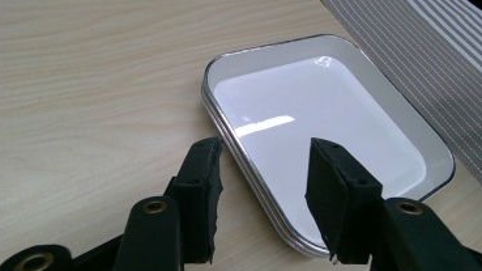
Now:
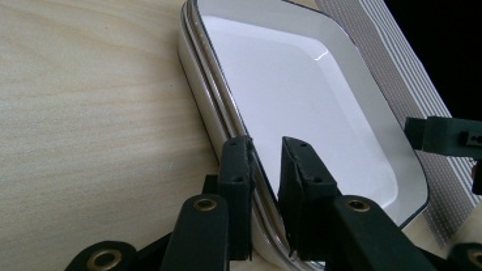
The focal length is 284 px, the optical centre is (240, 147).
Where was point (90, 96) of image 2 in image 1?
[159, 163]
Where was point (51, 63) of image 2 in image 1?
[135, 150]
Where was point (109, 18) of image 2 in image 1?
[160, 108]
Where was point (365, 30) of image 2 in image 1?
[392, 13]
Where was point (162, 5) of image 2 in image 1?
[192, 82]
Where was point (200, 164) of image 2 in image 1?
[235, 189]
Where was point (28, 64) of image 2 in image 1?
[123, 155]
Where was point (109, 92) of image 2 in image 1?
[169, 157]
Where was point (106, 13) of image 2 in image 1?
[158, 105]
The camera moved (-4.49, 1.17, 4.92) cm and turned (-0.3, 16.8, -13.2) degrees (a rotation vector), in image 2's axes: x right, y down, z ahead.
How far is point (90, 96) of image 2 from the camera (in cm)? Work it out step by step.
Same point in image 1: (159, 163)
Lens distortion: small
Without the rotation = (159, 163) rotated by (0.3, -16.8, 13.2) degrees = (57, 132)
Disparity in y = 132 - 96 = 36 px
Pixels from centre = 132 - 147 = -15 px
Depth = (focal length * move down - pixels from centre * move ahead) / disparity = (284 * 1.17 - (-15) * 4.92) / 36 = (332.28 - (-73.8)) / 36 = 406.08 / 36 = 11.3 cm
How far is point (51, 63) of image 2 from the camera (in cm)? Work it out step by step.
Same point in image 1: (135, 150)
Lens distortion: small
Without the rotation = (135, 150) rotated by (0.3, -16.8, 13.2) degrees = (29, 110)
Disparity in y = 110 - 63 = 47 px
Pixels from centre = 110 - 147 = -37 px
Depth = (focal length * move down - pixels from centre * move ahead) / disparity = (284 * 1.17 - (-37) * 4.92) / 47 = (332.28 - (-182.04)) / 47 = 514.32 / 47 = 10.9 cm
